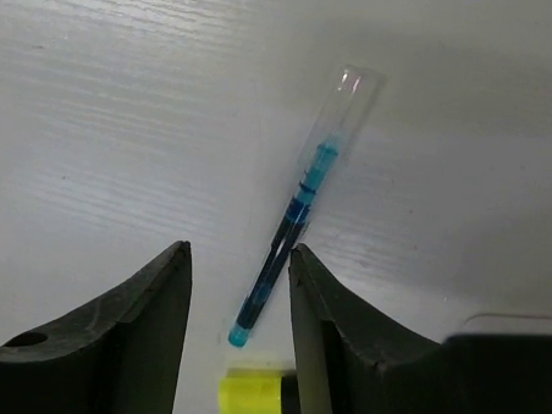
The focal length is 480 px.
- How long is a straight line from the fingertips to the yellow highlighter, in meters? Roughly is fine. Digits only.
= 0.12
